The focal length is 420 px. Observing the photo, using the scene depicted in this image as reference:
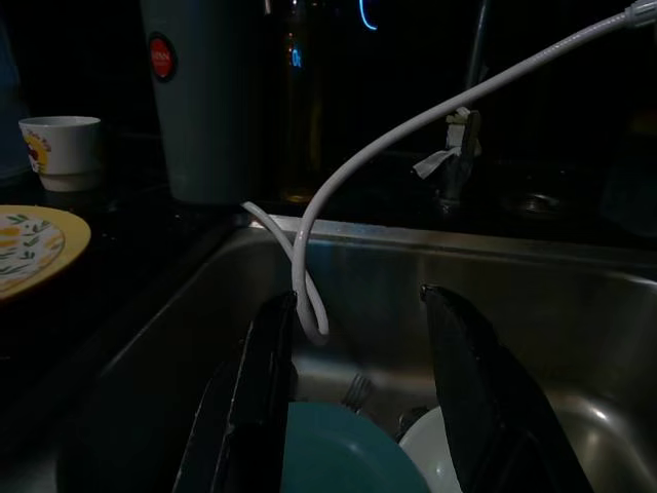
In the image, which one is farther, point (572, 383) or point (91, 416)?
point (572, 383)

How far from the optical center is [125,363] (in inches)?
11.38

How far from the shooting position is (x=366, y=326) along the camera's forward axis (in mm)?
503

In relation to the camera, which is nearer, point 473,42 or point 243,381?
point 243,381

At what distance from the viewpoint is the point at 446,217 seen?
1.619 feet

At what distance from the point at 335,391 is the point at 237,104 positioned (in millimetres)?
354

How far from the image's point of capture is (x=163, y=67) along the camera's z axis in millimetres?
419

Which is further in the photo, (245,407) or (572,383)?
(572,383)

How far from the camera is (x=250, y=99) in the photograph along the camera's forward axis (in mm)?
450

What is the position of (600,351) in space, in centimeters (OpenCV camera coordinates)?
(29.7, 12.4, 45.1)

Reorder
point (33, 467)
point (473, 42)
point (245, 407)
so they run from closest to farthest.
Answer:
1. point (245, 407)
2. point (33, 467)
3. point (473, 42)

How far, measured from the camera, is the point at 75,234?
339 millimetres

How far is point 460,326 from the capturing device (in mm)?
84

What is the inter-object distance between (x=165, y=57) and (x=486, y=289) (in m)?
0.416

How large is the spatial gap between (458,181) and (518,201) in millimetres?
91

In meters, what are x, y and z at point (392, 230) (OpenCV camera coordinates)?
(0.075, -0.009, 0.480)

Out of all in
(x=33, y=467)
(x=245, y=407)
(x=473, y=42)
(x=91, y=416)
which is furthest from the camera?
(x=473, y=42)

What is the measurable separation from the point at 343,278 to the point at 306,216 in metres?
0.160

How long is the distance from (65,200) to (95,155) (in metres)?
0.069

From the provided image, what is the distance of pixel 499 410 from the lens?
6.7cm

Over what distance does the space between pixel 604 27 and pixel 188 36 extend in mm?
355

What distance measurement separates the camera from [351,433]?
1.433 feet

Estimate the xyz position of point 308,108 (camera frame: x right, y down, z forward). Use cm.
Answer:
(-2.1, -14.5, 46.5)
